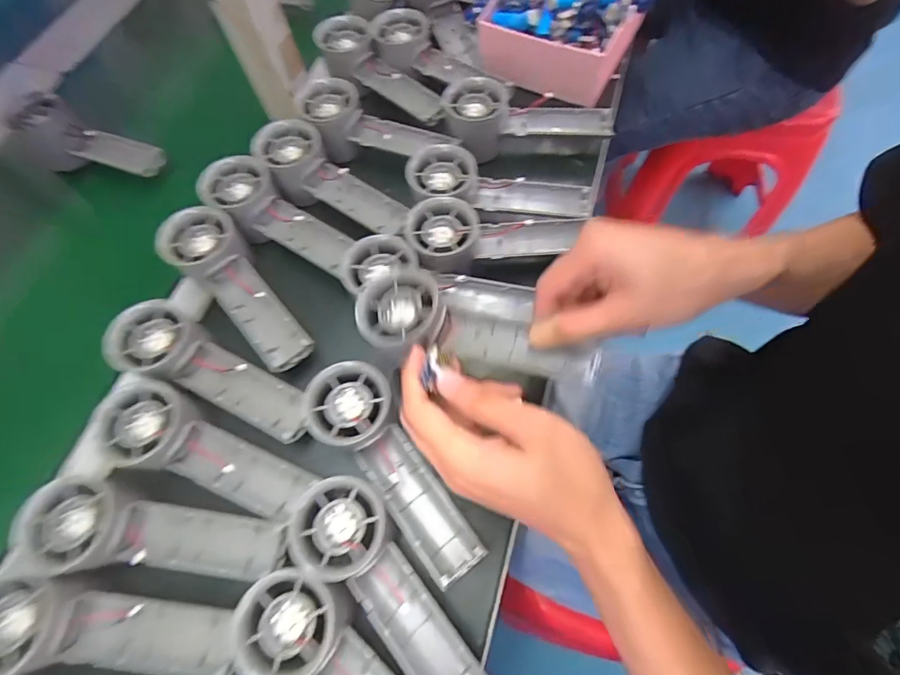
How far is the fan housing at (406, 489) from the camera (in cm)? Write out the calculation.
Edge pixels: (320, 372), (479, 562)
Actual span ≈ 17.2 cm
Span in the image = √((479 - 320)² + (562 - 372)²) = 248 px
Focal length ≈ 450 px
Depth = focal length × actual span / span in the image = 450 × 17.2 / 248 = 31.2 cm
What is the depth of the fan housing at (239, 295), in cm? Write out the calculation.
Edge pixels: (172, 214), (309, 354)
Actual span ≈ 16.5 cm
Span in the image = √((309 - 172)² + (354 - 214)²) = 196 px
Depth = focal length × actual span / span in the image = 450 × 16.5 / 196 = 37.9 cm
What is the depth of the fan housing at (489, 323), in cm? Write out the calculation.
Edge pixels: (354, 315), (594, 354)
Actual span ≈ 16.1 cm
Span in the image = √((594 - 354)² + (354 - 315)²) = 243 px
Depth = focal length × actual span / span in the image = 450 × 16.1 / 243 = 29.8 cm
